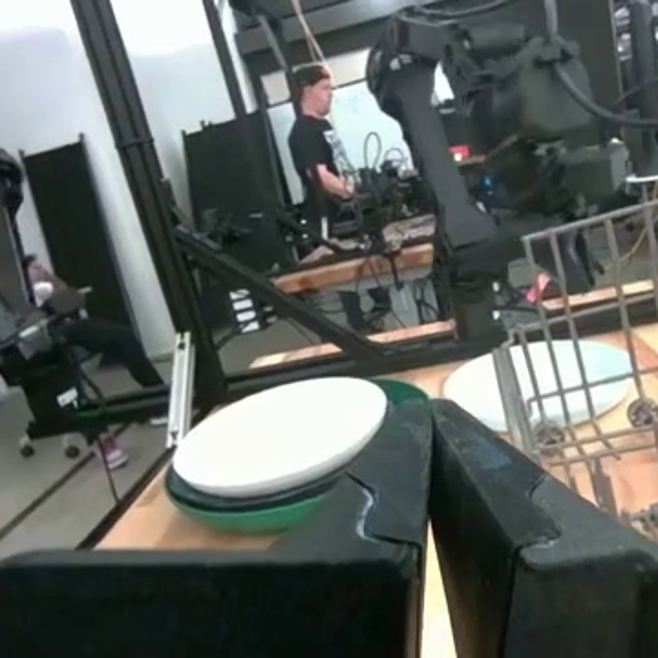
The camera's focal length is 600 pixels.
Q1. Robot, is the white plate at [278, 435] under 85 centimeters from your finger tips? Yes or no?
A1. yes

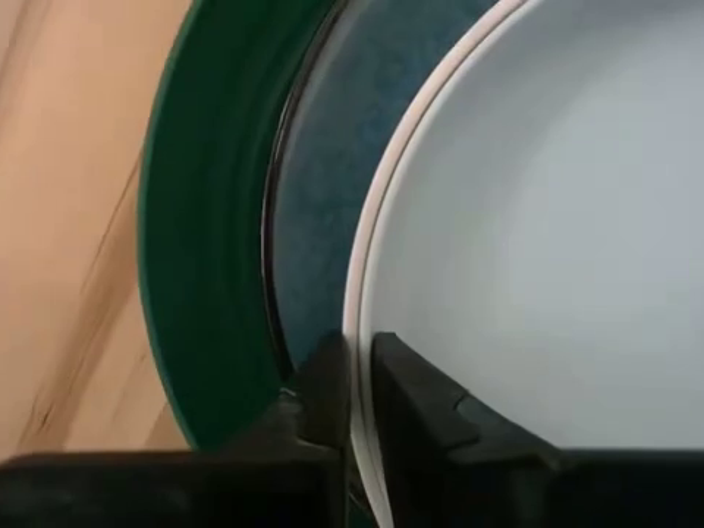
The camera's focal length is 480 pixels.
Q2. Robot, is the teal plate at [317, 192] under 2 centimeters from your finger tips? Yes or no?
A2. no

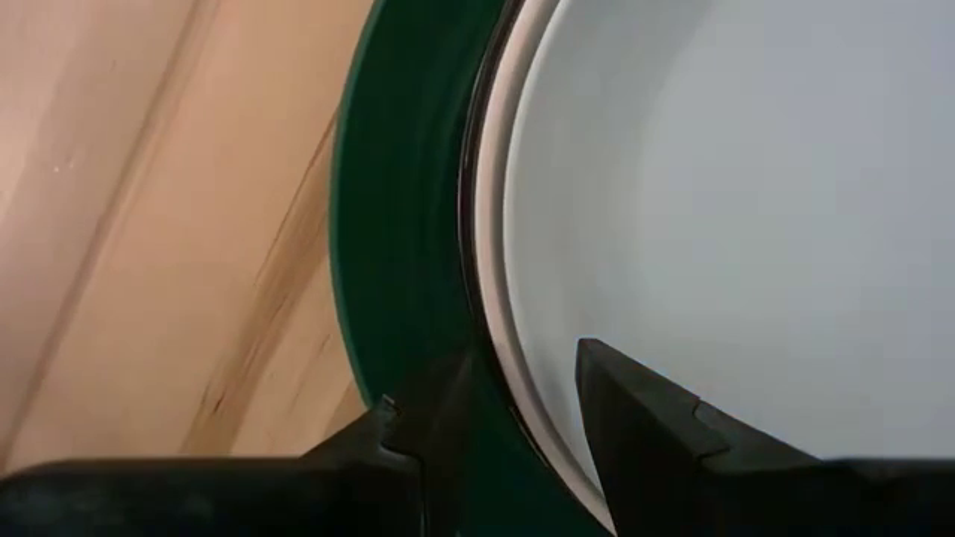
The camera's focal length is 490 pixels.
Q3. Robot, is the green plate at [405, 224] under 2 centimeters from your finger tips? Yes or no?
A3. no

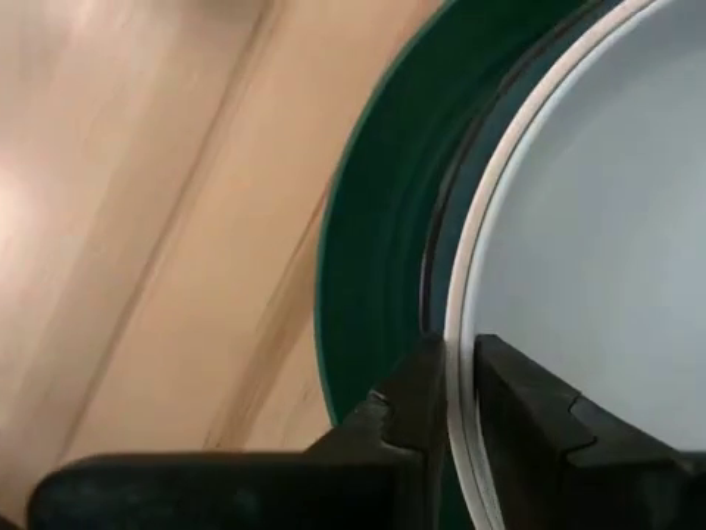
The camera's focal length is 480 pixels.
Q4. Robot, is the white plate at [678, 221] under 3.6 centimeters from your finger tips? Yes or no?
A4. no

